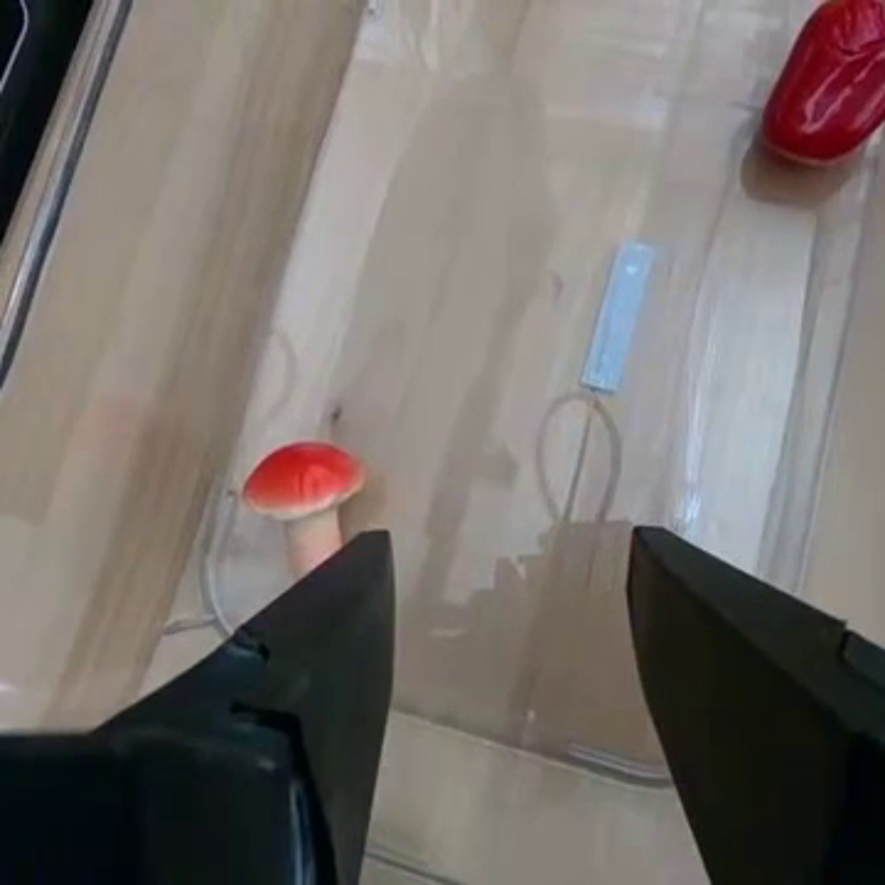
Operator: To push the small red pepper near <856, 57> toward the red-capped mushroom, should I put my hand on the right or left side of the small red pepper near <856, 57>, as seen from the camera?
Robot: right
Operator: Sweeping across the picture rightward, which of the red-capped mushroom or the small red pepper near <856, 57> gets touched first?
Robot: the red-capped mushroom
